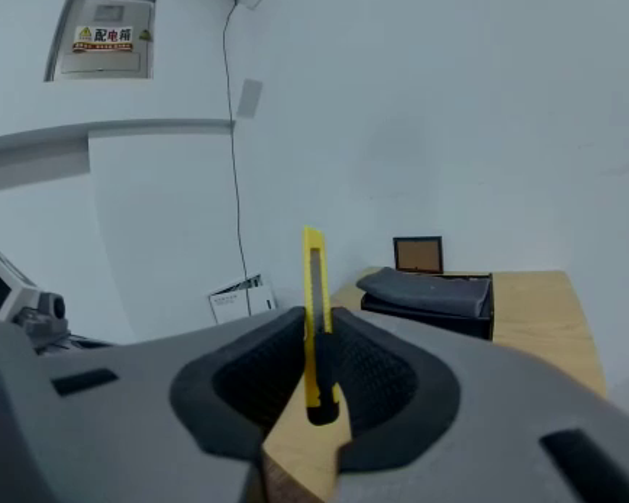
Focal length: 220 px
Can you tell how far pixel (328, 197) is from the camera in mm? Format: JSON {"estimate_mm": 795}
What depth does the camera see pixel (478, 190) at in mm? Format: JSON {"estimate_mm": 463}
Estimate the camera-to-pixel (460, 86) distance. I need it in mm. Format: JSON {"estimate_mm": 385}
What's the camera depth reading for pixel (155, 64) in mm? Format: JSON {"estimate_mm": 600}
